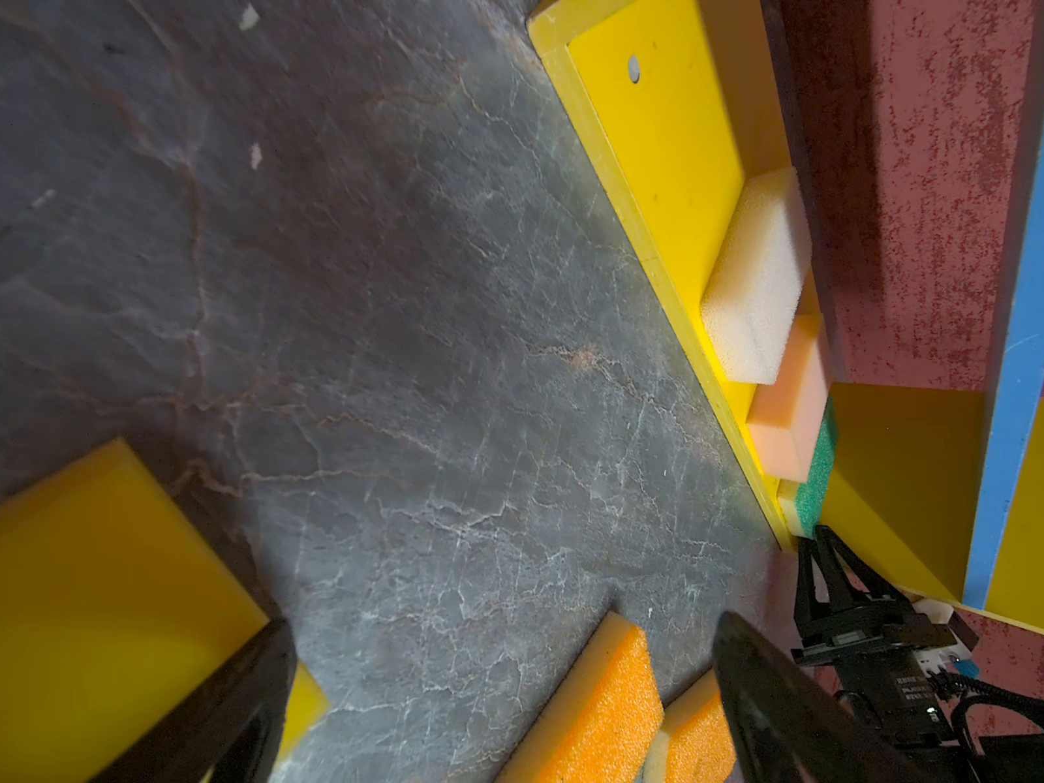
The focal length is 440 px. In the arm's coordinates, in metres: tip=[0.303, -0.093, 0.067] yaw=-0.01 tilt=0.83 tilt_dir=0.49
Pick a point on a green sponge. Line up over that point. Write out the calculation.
Green sponge: at (798, 496)
Spot straight below the gripper: (366, 550)
Offset right in the picture ≈ 0.383 m
Offset up in the picture ≈ -0.066 m, ignoring height (the point only appears above the landing spot because of the viewpoint)
Picture right, in the arm's axes = (cos(yaw), sin(yaw)) = (cos(-0.01), sin(-0.01)) = (1.000, -0.010)
Picture up, in the arm's axes = (-sin(yaw), cos(yaw)) = (0.010, 1.000)
Move = offset right × picture right + offset up × picture up = 0.383 × (1.000, -0.010) + (-0.066) × (0.010, 1.000) = (0.382, -0.070) m
New position = tip + move = (0.303, -0.093) + (0.382, -0.070) = (0.685, -0.163) m
Length of the move = √(0.382² + (-0.070)²) = 0.388 m
Lined up before the move (within 0.02 m)? 0.388 ≥ 0.02, so no
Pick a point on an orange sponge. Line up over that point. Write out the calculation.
Orange sponge: at (589, 738)
Spot straight below the gripper: (366, 550)
Offset right in the picture ≈ 0.091 m
Offset up in the picture ≈ -0.103 m
Picture right, in the arm's axes = (cos(yaw), sin(yaw)) = (cos(-0.01), sin(-0.01)) = (1.000, -0.010)
Picture up, in the arm's axes = (-sin(yaw), cos(yaw)) = (0.010, 1.000)
Move = offset right × picture right + offset up × picture up = 0.091 × (1.000, -0.010) + (-0.103) × (0.010, 1.000) = (0.090, -0.104) m
New position = tip + move = (0.303, -0.093) + (0.090, -0.104) = (0.393, -0.197) m
Length of the move = √(0.090² + (-0.104)²) = 0.138 m
Lined up before the move (within 0.02 m)? 0.138 ≥ 0.02, so no
